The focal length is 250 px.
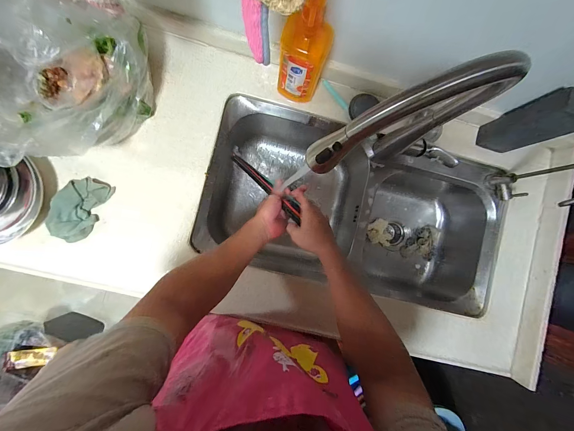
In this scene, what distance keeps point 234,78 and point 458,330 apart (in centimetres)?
82.1

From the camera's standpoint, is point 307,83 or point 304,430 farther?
point 307,83

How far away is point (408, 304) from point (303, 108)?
22.57 inches

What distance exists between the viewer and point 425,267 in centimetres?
81.5

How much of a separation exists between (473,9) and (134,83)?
3.254 ft

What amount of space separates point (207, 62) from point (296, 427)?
2.260 feet

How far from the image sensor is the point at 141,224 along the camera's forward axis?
56.8cm

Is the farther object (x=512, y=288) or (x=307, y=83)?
(x=512, y=288)

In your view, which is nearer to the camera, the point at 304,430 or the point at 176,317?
the point at 304,430

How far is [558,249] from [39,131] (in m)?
1.093

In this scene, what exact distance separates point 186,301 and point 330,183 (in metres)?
0.582

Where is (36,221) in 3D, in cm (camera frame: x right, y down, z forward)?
(-52.1, 1.2, 52.4)

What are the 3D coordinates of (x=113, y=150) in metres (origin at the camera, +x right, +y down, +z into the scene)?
(-0.389, -0.146, 0.565)

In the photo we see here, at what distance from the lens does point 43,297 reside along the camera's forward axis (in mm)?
1446

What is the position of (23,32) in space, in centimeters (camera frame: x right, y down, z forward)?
(-41.2, -28.6, 39.4)

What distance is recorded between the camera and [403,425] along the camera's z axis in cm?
28.0

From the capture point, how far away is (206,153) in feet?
1.911

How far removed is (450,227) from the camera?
2.613ft

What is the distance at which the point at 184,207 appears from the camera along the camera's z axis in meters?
0.574

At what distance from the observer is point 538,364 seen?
598mm

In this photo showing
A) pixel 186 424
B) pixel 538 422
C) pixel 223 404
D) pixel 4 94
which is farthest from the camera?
pixel 538 422

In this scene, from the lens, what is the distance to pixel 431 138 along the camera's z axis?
24.58 inches

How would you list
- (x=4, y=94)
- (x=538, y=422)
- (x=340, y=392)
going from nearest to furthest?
(x=340, y=392) → (x=4, y=94) → (x=538, y=422)
